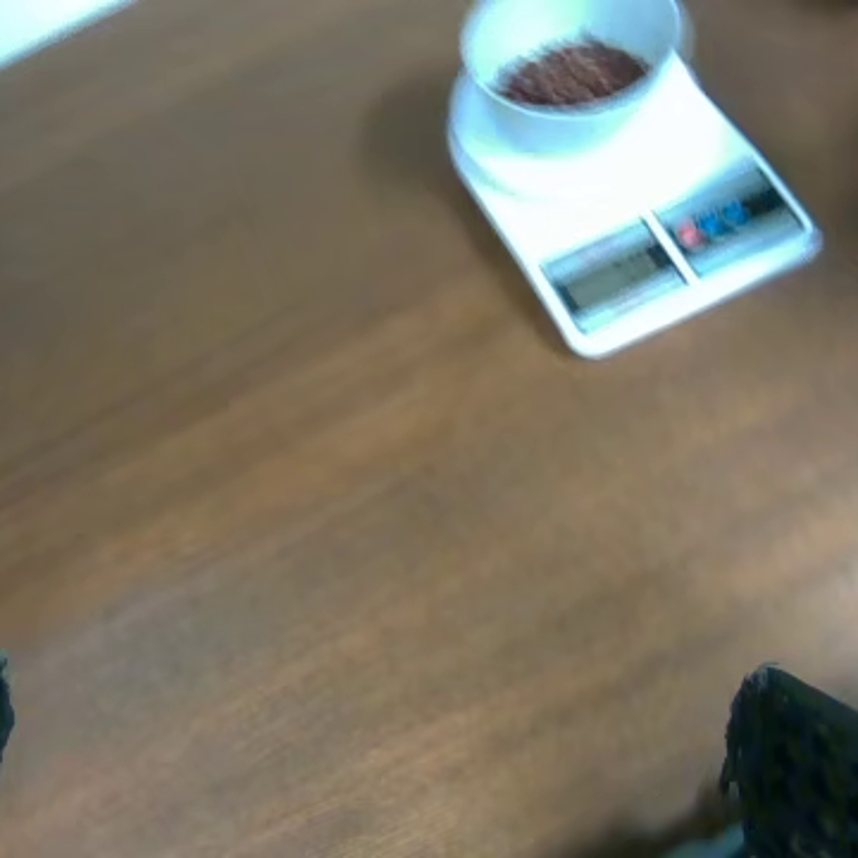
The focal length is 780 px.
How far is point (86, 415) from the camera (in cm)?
49.3
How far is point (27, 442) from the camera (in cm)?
49.3
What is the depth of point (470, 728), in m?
0.376
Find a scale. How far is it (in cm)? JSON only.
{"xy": [649, 222], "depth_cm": 44.9}
